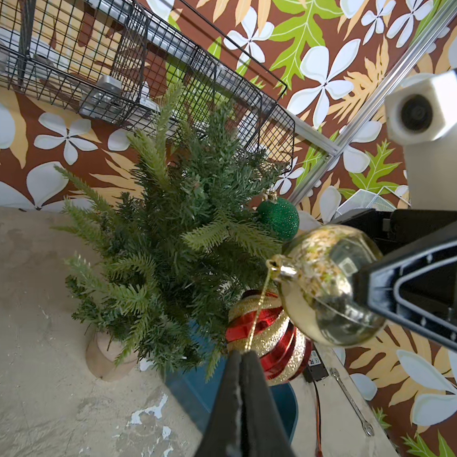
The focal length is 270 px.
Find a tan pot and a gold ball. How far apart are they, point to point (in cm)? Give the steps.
Tan pot: pixel (101, 354), depth ≈ 37.4 cm
Gold ball: pixel (319, 262), depth ≈ 13.2 cm
Gap in the image plane ≈ 28.3 cm
Depth gap = 37.4 − 13.2 = 24.2 cm
Straight-line distance = √(gap in the image plane² + depth gap²) = √(28.3² + 24.2²) = 37.2 cm
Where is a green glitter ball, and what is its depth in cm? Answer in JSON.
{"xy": [276, 214], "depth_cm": 31.3}
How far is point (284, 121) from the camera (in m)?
0.687
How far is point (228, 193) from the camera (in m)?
0.266
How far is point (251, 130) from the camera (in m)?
0.649
